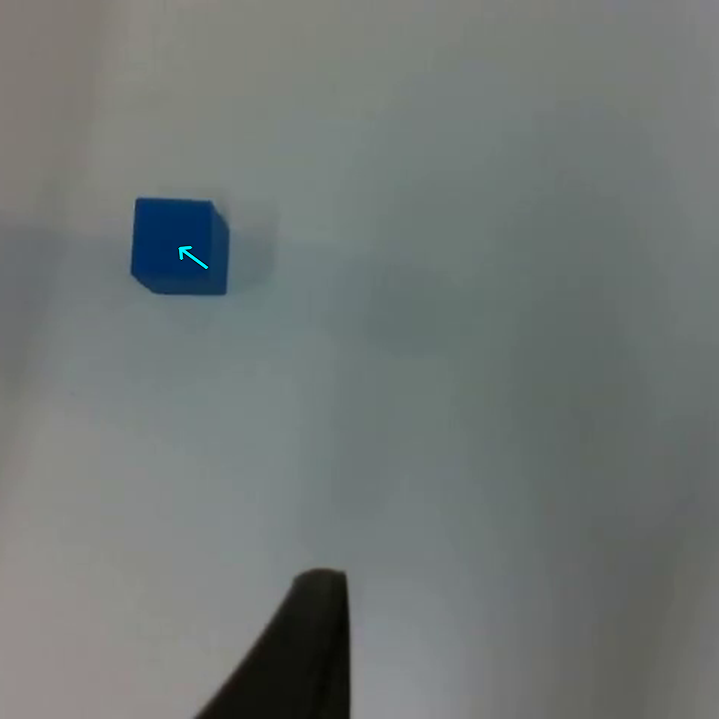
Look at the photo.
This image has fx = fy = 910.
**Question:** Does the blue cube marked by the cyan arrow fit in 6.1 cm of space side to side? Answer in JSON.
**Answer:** {"value": true}

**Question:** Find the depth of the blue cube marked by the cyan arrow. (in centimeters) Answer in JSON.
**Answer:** {"value_cm": 35.3}

